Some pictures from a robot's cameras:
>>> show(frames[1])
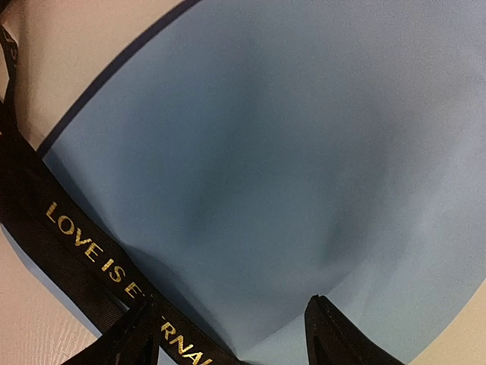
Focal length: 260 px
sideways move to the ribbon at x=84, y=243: 7.7cm to the left
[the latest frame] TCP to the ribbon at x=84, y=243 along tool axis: 2.4cm
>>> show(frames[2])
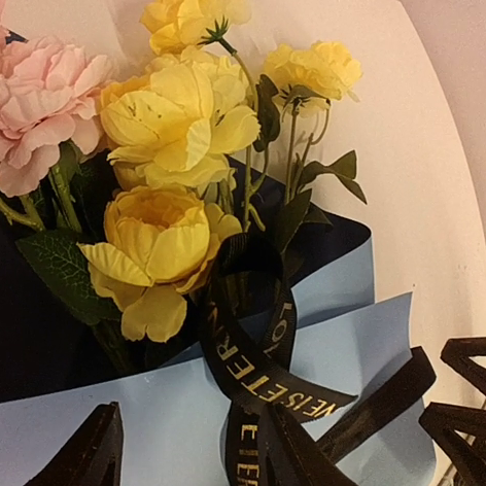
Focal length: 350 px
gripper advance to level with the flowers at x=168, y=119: 5.7cm
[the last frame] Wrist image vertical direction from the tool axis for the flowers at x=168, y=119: Up
